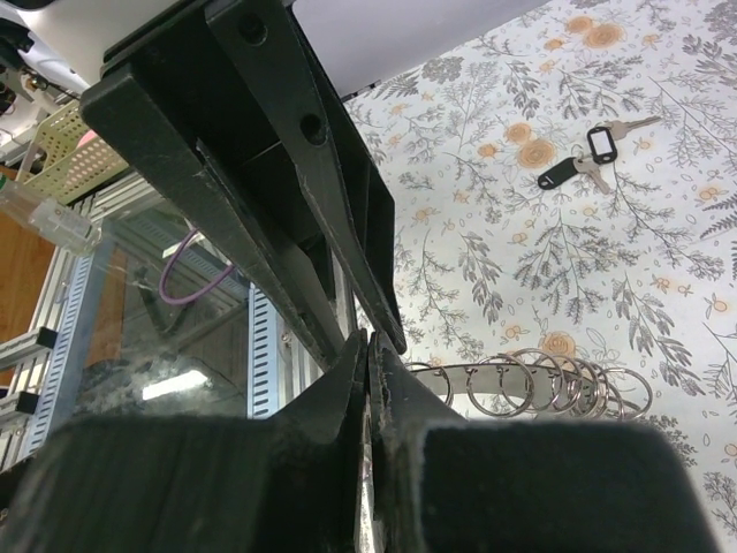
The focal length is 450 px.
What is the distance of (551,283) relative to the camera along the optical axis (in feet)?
1.346

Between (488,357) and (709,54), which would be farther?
(709,54)

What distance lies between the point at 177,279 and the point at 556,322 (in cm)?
51.3

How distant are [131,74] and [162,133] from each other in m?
0.018

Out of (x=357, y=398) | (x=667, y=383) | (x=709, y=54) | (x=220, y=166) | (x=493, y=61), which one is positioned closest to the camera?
(x=357, y=398)

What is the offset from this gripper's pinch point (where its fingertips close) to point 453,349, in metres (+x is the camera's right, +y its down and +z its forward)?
(0.076, 0.045, 0.271)

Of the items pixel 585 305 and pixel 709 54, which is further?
pixel 709 54

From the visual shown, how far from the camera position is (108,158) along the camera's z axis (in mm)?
854

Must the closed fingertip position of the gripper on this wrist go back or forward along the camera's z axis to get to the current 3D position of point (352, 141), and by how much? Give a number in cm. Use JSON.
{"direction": "forward", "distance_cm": 3.0}

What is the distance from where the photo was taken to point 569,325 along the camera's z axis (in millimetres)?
386

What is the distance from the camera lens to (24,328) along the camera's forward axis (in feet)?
2.628

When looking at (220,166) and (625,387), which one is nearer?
(220,166)

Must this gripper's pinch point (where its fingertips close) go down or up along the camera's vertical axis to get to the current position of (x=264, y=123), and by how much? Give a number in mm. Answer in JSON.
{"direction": "up", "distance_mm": 74}

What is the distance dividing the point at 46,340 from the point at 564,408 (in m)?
0.739

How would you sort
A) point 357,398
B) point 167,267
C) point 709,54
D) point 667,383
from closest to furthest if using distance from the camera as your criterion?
point 357,398
point 667,383
point 709,54
point 167,267

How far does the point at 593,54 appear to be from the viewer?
51.6cm

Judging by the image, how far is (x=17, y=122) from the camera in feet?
3.657

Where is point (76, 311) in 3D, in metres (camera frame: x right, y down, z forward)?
(-0.474, 0.048, 0.715)

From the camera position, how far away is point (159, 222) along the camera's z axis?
0.749 metres

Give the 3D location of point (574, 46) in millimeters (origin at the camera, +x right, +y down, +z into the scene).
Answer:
(241, -282, 535)

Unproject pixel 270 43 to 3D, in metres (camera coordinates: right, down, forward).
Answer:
(-0.030, -0.069, 0.130)

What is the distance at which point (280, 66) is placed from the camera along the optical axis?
133 millimetres

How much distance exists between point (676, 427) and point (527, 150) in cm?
30.6

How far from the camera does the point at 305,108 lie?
14.0 centimetres

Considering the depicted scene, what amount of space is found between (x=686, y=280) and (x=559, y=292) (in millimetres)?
98

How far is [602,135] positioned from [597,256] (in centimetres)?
14.1

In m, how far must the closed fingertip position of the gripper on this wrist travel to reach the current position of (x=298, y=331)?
0.026
